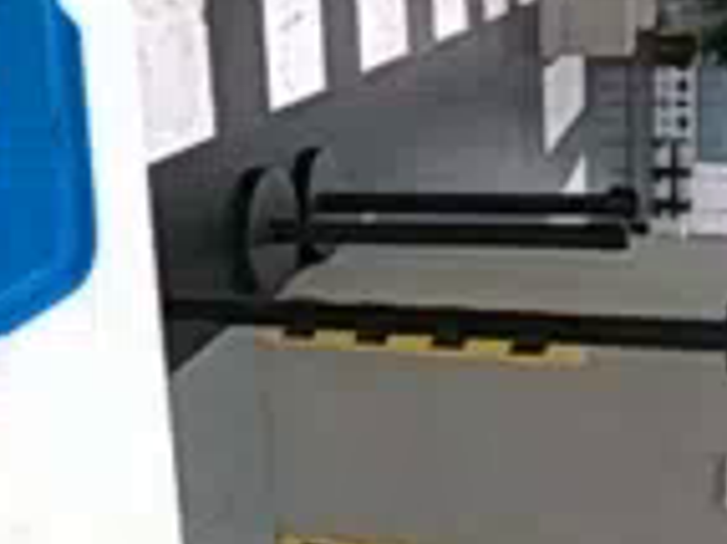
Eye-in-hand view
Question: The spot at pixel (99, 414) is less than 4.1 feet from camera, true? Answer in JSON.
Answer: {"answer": true}

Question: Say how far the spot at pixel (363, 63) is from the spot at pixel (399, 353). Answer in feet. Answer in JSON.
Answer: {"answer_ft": 3.7}

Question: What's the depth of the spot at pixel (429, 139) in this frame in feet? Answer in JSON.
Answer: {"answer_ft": 13.9}

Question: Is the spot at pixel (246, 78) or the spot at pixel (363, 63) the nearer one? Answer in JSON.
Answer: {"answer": "spot at pixel (246, 78)"}

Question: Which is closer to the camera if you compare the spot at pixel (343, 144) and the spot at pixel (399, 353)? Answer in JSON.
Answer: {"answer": "spot at pixel (399, 353)"}

